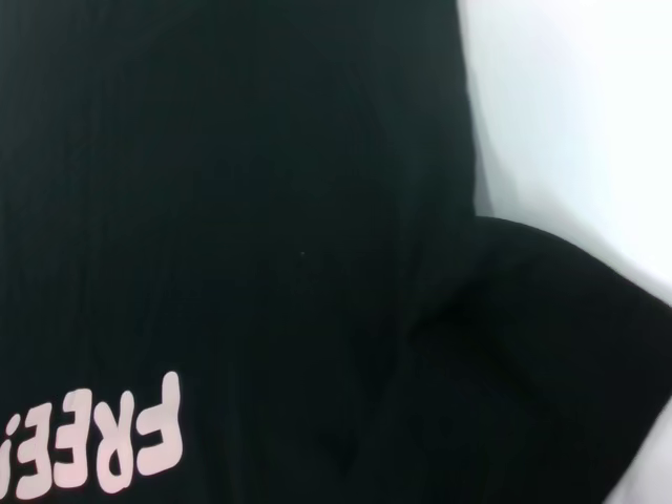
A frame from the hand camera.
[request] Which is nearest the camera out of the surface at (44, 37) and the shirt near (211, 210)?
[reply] the shirt near (211, 210)
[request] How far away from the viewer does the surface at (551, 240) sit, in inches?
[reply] 9 inches
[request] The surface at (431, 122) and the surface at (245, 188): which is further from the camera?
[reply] the surface at (245, 188)
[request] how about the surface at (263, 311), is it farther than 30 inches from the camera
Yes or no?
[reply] no
